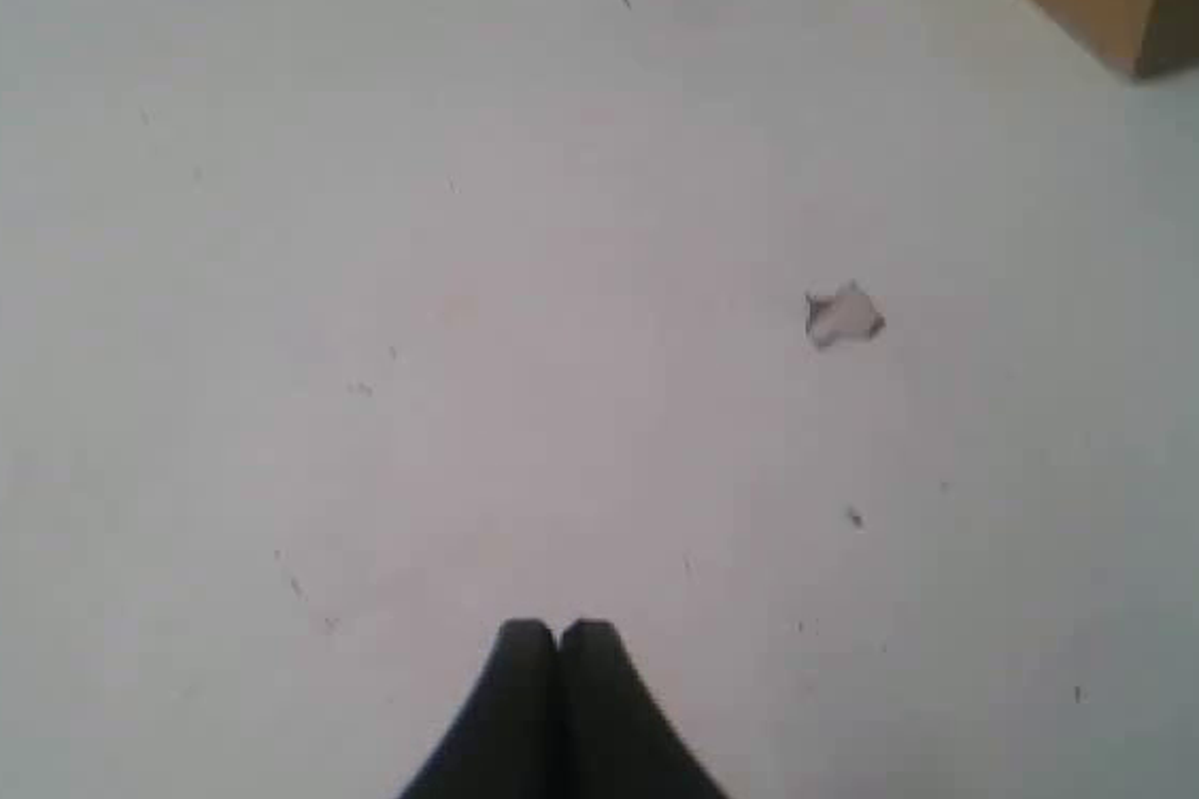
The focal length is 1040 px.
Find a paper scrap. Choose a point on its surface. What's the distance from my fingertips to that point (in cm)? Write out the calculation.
Where the fingertips would meet: at (557, 697), depth ~ 12.0 cm
Paper scrap: at (842, 317), depth ~ 28.0 cm
Forward = object depth - fingertip depth = 28.0 - 12.0 = 16.0 cm
Right of the fingertips ~ 7.9 cm
Down from the fingertips ~ -5.9 cm
Total distance = sqrt(forward**2 + right**2 + down**2) = sqrt(16.0**2 + 7.9**2 + (-5.9)**2) = 18.8 cm
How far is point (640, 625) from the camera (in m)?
0.23
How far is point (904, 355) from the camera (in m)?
0.27
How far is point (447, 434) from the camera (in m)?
0.28
